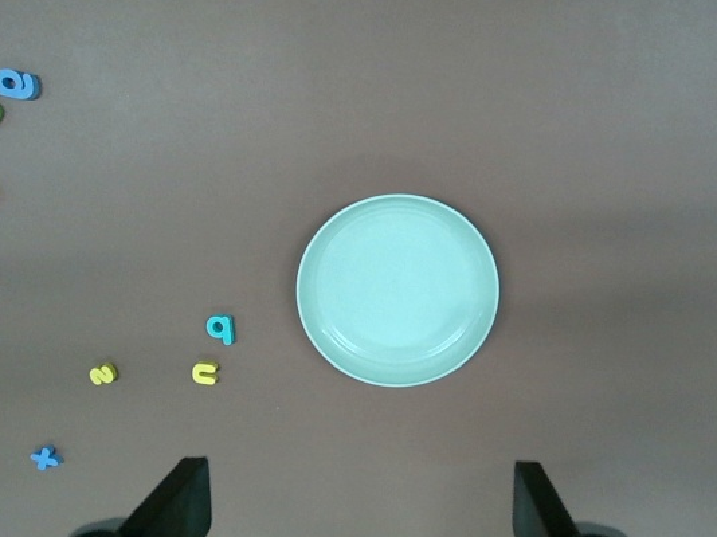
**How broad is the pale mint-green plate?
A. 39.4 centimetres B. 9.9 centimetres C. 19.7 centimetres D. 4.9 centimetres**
C

